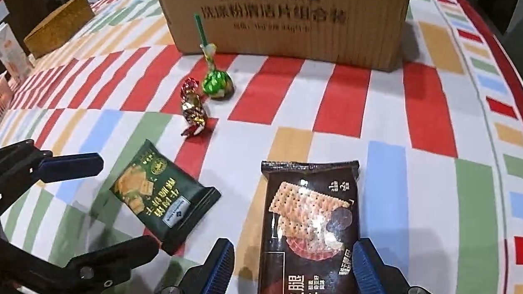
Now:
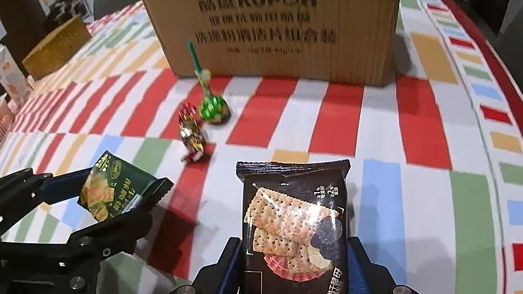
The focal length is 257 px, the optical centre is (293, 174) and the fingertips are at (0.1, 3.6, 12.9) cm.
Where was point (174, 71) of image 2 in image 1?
[178, 47]
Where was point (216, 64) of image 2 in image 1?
[221, 40]
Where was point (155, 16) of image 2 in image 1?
out of view
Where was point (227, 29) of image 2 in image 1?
[235, 5]
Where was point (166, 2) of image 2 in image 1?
out of view
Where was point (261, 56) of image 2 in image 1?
[268, 33]
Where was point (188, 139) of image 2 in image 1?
[189, 112]
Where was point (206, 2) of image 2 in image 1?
out of view
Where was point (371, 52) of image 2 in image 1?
[380, 35]
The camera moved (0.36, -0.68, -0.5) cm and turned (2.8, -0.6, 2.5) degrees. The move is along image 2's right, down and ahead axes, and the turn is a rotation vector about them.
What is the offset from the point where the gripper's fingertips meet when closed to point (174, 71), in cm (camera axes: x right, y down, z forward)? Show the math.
Same point in image 1: (178, 47)
Lens distortion: too large to triangulate
Depth ≈ 25.4 cm
Right of the camera ≈ -13.5 cm
Down from the camera ≈ -11.8 cm
From the fingertips = (right, down, depth) - fingertips = (-13.5, -11.8, 25.4) - (0.1, 3.6, 12.9) = (-13.6, -15.4, 12.5) cm
Between the fingers? no
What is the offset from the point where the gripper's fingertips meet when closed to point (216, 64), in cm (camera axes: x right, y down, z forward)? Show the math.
Same point in image 1: (221, 40)
Lens distortion: too large to triangulate
Depth ≈ 23.6 cm
Right of the camera ≈ -7.8 cm
Down from the camera ≈ -11.2 cm
From the fingertips = (right, down, depth) - fingertips = (-7.8, -11.2, 23.6) - (0.1, 3.6, 12.9) = (-7.9, -14.8, 10.7) cm
Between the fingers? no
